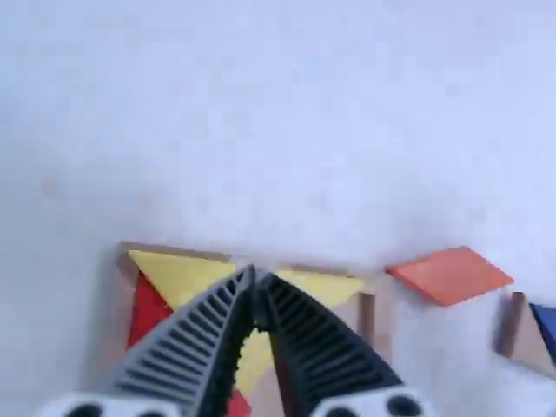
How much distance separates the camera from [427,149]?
0.215 metres

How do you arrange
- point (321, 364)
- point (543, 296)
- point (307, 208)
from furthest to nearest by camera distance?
point (543, 296), point (307, 208), point (321, 364)

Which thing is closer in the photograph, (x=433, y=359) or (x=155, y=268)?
(x=155, y=268)

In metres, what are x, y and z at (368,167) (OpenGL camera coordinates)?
(0.047, 0.022, -0.202)

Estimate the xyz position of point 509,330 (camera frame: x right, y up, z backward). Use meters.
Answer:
(0.122, -0.064, -0.208)

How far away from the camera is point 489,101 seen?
23.5 centimetres

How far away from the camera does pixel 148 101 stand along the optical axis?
175 mm

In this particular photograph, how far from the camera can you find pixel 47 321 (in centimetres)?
14.8

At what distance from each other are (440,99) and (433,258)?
93 millimetres

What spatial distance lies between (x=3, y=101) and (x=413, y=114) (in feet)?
0.637

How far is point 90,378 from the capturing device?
0.488 ft

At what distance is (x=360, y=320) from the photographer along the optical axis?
0.182 m

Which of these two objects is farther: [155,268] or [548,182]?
[548,182]

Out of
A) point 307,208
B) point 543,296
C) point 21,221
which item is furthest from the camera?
point 543,296

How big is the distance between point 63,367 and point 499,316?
208mm

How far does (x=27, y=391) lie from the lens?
142mm

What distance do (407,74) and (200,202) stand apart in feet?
0.449

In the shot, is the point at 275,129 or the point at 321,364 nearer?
the point at 321,364

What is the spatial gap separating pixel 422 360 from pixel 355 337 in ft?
0.400

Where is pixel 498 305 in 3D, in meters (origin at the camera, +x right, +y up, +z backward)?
(0.118, -0.052, -0.211)

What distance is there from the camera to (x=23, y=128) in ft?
0.518

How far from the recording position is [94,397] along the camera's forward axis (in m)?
0.074

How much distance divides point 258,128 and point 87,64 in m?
0.079
